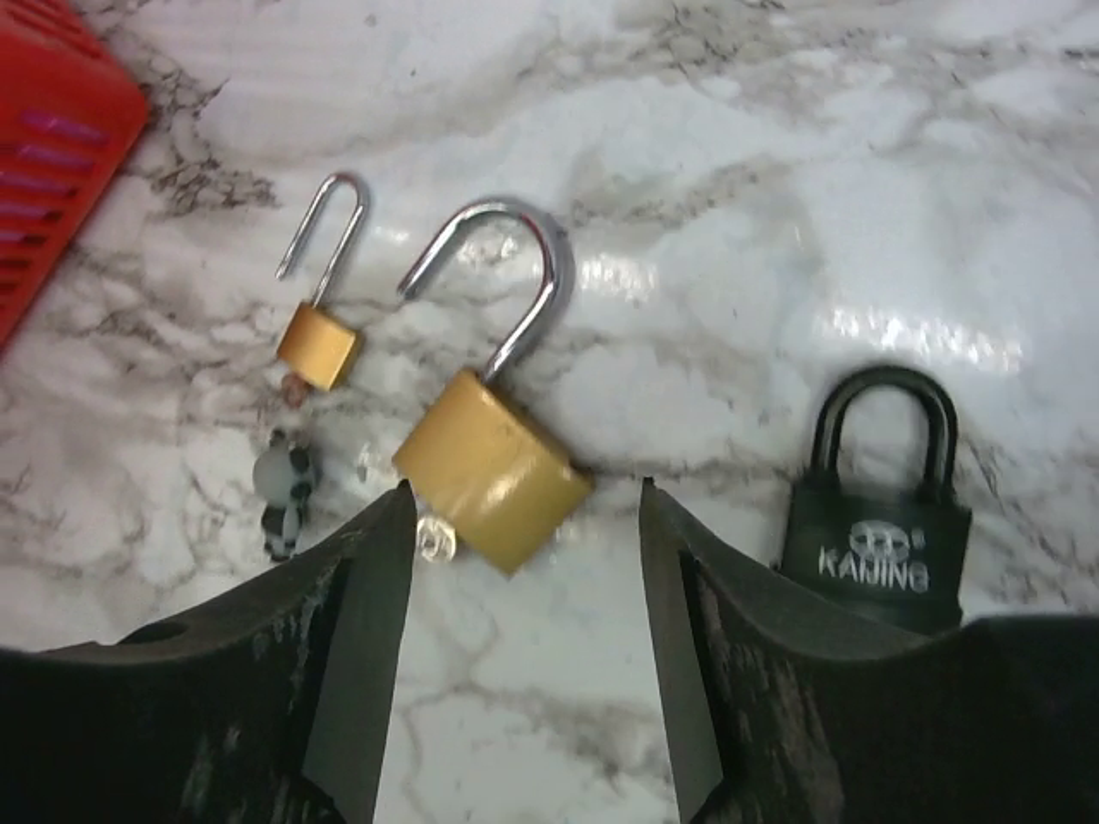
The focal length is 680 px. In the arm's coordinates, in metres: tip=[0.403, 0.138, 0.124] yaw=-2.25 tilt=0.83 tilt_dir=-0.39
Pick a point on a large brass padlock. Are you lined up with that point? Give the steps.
Large brass padlock: pixel (495, 467)
Going straight down, the gripper lands at: (625, 444)
Offset right in the image ≈ -0.045 m
Offset up in the image ≈ -0.008 m
Image right, in the arm's axes = (cos(yaw), sin(yaw)) = (cos(-2.25), sin(-2.25)) = (-0.628, -0.778)
Image up, in the arm's axes = (-sin(yaw), cos(yaw)) = (0.778, -0.628)
Move = offset right × image right + offset up × image up = -0.045 × (-0.628, -0.778) + (-0.008) × (0.778, -0.628) = (0.022, 0.040) m
Goal = tip + move = (0.403, 0.138) + (0.022, 0.040) = (0.425, 0.178) m
Distance to move = √(0.022² + 0.040²) = 0.046 m
Lined up (within 0.02 m)? 0.046 ≥ 0.02, so no
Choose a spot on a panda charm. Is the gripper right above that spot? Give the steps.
Panda charm: pixel (282, 490)
Going straight down, the gripper lands at: (625, 444)
Offset right in the image ≈ -0.139 m
Offset up in the image ≈ -0.019 m
Image right, in the arm's axes = (cos(yaw), sin(yaw)) = (cos(-2.25), sin(-2.25)) = (-0.628, -0.778)
Image up, in the arm's axes = (-sin(yaw), cos(yaw)) = (0.778, -0.628)
Move = offset right × image right + offset up × image up = -0.139 × (-0.628, -0.778) + (-0.019) × (0.778, -0.628) = (0.073, 0.120) m
Goal = tip + move = (0.403, 0.138) + (0.073, 0.120) = (0.476, 0.258) m
Distance to move = √(0.073² + 0.120²) = 0.140 m
Lined up (within 0.02 m)? 0.140 ≥ 0.02, so no
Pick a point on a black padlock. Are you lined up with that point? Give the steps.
Black padlock: pixel (876, 533)
Going straight down, the gripper lands at: (625, 444)
Offset right in the image ≈ 0.083 m
Offset up in the image ≈ -0.023 m
Image right, in the arm's axes = (cos(yaw), sin(yaw)) = (cos(-2.25), sin(-2.25)) = (-0.628, -0.778)
Image up, in the arm's axes = (-sin(yaw), cos(yaw)) = (0.778, -0.628)
Move = offset right × image right + offset up × image up = 0.083 × (-0.628, -0.778) + (-0.023) × (0.778, -0.628) = (-0.070, -0.050) m
Goal = tip + move = (0.403, 0.138) + (-0.070, -0.050) = (0.333, 0.088) m
Distance to move = √((-0.070)² + (-0.050)²) = 0.086 m
Lined up (within 0.02 m)? 0.086 ≥ 0.02, so no
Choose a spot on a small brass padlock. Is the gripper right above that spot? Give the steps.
Small brass padlock: pixel (320, 344)
Going straight down, the gripper lands at: (625, 444)
Offset right in the image ≈ -0.122 m
Offset up in the image ≈ 0.039 m
Image right, in the arm's axes = (cos(yaw), sin(yaw)) = (cos(-2.25), sin(-2.25)) = (-0.628, -0.778)
Image up, in the arm's axes = (-sin(yaw), cos(yaw)) = (0.778, -0.628)
Move = offset right × image right + offset up × image up = -0.122 × (-0.628, -0.778) + 0.039 × (0.778, -0.628) = (0.107, 0.070) m
Goal = tip + move = (0.403, 0.138) + (0.107, 0.070) = (0.510, 0.208) m
Distance to move = √(0.107² + 0.070²) = 0.128 m
Lined up (within 0.02 m)? 0.128 ≥ 0.02, so no
